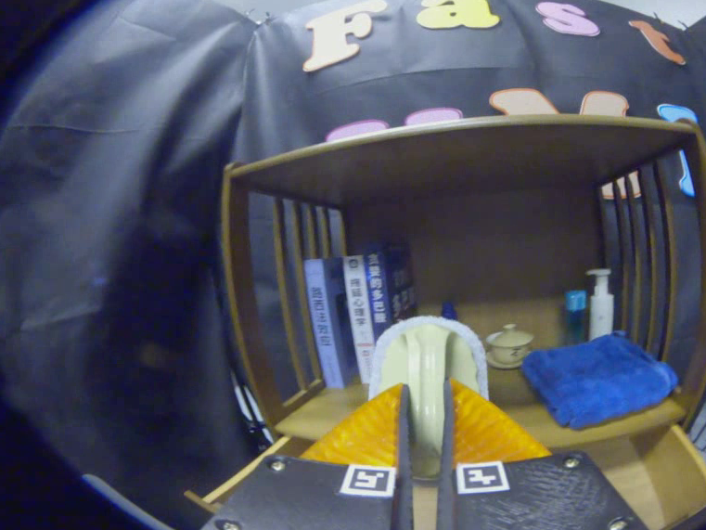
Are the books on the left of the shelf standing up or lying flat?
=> Standing upright
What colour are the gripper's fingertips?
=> Orange
So how far away from us is the small lidded teacup at pixel (509, 345) in this picture?
=> 420 mm
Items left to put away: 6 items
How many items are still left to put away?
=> There are 6 items left to put away.
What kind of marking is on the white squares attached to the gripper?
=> Black-and-white square tag patterns
